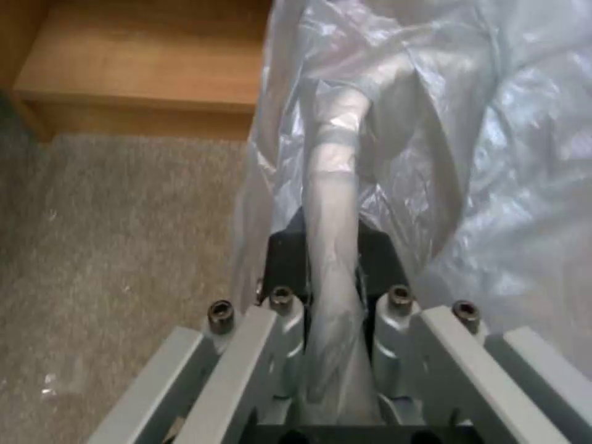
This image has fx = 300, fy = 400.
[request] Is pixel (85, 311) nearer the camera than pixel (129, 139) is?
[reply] Yep
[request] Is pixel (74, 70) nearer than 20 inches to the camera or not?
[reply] Yep
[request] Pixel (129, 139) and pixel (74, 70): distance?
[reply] Around 3.1 inches
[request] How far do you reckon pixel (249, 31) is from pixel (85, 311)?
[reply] Around 12.7 inches
